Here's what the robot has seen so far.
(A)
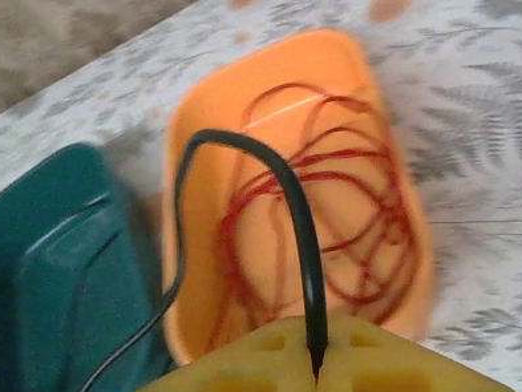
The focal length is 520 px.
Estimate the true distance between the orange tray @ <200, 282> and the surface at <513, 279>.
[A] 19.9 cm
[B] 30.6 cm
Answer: A
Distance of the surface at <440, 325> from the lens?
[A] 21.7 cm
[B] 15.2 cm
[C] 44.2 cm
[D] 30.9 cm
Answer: D
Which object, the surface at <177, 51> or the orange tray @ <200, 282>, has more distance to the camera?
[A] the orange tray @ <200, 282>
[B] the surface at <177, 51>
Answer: B
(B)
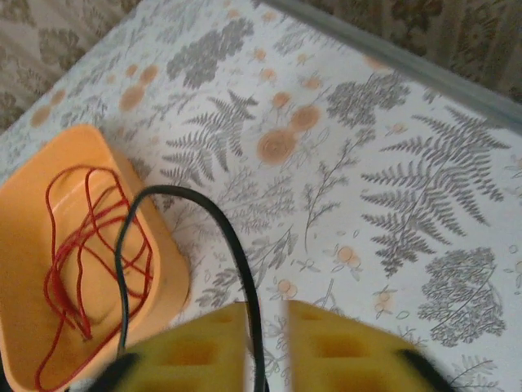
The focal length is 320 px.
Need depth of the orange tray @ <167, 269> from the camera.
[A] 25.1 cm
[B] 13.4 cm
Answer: A
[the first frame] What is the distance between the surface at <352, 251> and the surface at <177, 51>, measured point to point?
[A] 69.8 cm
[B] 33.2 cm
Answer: B
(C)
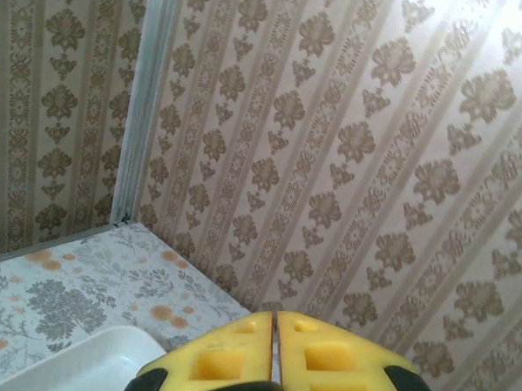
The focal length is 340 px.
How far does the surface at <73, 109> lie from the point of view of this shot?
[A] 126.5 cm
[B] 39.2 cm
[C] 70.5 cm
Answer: C
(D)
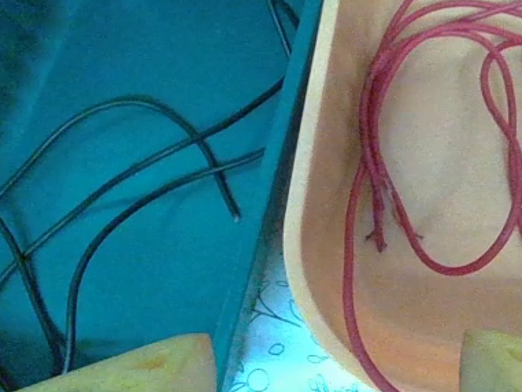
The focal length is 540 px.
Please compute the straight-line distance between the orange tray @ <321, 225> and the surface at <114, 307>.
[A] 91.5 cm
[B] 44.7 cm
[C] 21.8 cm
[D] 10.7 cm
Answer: D
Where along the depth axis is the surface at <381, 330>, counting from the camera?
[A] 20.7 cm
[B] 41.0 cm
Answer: A
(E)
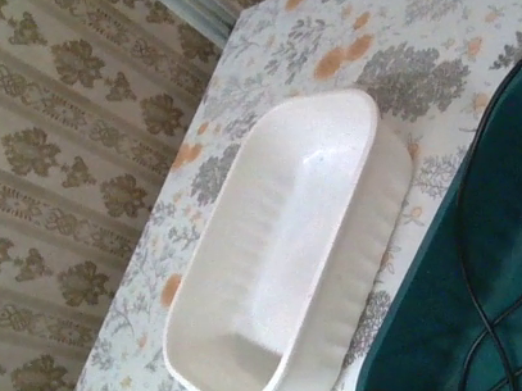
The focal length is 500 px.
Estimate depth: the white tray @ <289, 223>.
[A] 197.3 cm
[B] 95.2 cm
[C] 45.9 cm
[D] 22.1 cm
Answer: C
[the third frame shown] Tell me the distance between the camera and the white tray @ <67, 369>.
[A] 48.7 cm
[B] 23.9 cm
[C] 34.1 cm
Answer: A
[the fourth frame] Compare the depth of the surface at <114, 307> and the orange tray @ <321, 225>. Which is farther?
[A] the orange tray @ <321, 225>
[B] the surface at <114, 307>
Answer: B
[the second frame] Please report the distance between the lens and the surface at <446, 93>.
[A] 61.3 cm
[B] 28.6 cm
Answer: B
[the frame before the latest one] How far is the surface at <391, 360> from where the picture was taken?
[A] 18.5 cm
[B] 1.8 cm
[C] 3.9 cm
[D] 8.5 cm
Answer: A
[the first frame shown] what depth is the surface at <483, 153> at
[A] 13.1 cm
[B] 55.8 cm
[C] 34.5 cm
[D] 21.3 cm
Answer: C
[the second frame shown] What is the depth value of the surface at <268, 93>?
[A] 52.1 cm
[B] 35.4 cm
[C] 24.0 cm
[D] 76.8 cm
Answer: B
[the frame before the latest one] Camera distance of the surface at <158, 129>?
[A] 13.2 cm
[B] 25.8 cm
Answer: B
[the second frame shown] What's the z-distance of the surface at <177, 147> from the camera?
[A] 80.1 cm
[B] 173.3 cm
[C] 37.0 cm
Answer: C
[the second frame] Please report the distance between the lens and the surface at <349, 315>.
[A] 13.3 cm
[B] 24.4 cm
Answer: B
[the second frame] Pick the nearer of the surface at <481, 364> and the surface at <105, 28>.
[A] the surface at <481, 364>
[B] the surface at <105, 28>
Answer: A
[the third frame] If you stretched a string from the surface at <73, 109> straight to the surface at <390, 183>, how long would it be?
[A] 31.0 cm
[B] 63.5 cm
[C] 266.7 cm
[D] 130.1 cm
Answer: B
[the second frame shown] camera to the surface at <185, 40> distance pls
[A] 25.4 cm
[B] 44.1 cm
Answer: B
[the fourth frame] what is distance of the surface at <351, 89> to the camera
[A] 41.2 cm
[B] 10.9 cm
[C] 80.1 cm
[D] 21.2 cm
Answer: D
